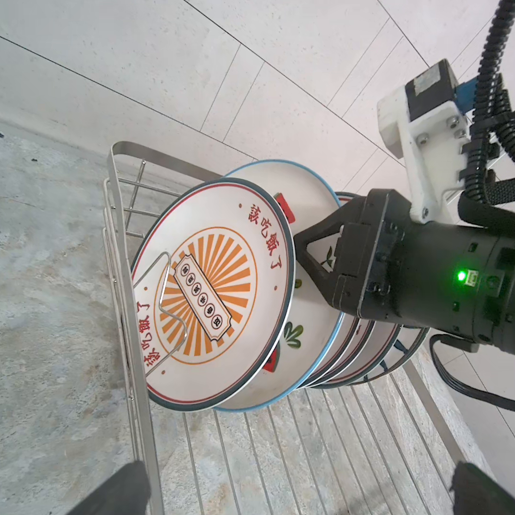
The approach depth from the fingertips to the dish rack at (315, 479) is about 167 millimeters.
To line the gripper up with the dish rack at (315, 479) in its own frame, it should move 22 millimeters to the right and 234 millimeters down.
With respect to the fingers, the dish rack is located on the right.
